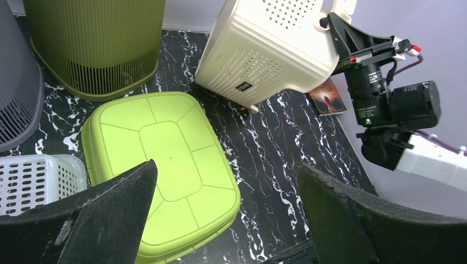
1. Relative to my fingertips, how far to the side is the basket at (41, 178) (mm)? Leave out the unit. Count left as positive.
+282
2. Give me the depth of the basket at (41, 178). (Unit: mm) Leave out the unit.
354
